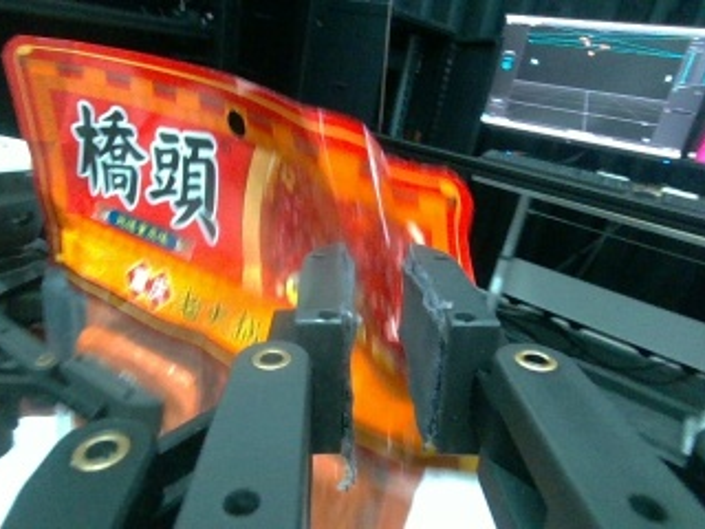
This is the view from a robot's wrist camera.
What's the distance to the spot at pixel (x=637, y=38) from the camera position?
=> approximately 1.40 meters
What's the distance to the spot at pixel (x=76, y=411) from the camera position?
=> approximately 0.17 meters
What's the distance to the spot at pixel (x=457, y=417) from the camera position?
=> approximately 0.08 meters
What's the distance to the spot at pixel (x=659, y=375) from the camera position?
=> approximately 1.92 meters
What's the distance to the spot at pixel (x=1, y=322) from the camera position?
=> approximately 0.18 meters
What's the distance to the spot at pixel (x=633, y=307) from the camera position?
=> approximately 1.62 meters
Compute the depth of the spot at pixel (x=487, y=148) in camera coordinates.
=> approximately 1.69 meters
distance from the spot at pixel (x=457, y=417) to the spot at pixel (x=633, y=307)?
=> approximately 1.79 meters
